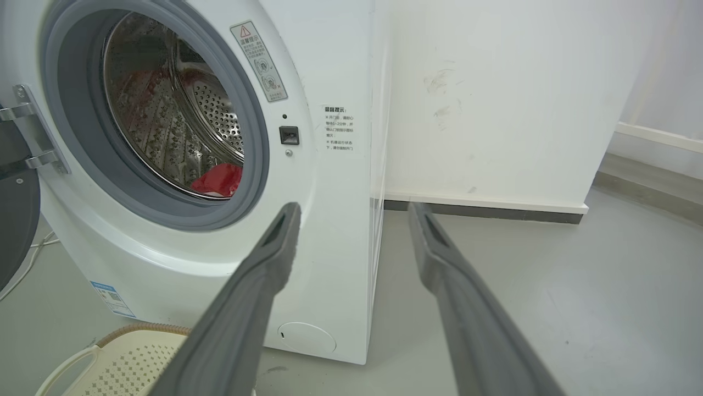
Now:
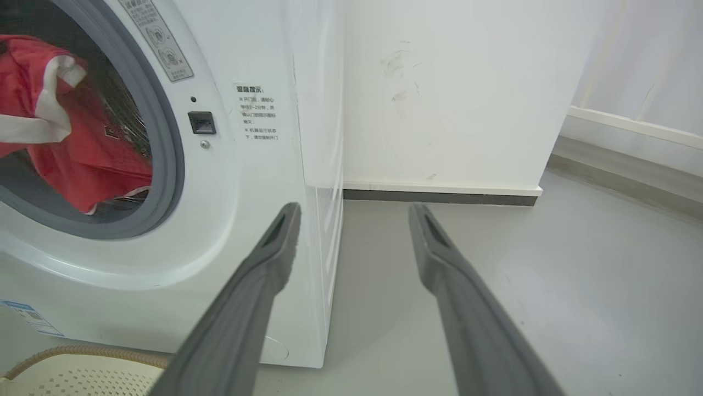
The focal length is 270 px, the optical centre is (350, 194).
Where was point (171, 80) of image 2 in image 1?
[269, 101]
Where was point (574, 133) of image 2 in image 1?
[624, 151]
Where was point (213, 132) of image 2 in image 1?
[297, 143]
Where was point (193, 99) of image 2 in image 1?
[284, 116]
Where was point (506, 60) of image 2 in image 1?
[551, 78]
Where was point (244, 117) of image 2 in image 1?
[327, 132]
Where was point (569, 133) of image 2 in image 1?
[618, 151]
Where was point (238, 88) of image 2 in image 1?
[326, 108]
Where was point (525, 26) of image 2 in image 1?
[570, 45]
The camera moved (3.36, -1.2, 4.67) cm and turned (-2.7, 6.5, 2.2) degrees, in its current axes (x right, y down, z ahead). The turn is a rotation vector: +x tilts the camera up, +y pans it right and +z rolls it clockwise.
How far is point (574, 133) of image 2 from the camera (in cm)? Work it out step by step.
In image 1: (624, 151)
Lens distortion: too large to triangulate
Estimated depth ≈ 130.7 cm
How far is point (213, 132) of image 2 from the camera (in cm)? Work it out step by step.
In image 1: (297, 143)
Lens distortion: small
With the camera's turn undone = (297, 143) rotated by (2.7, -6.5, -2.2) degrees = (261, 131)
Shift in x = 261 - 213 = 48 px
Pixels from centre = 261 - 350 = -89 px
Depth = (focal length × move right - pixels from centre × move ahead) / shift = (270 × 3.36 - (-89) × 4.67) / 48 = (907.2 - (-415.63)) / 48 = 1322.83 / 48 = 27.6 cm
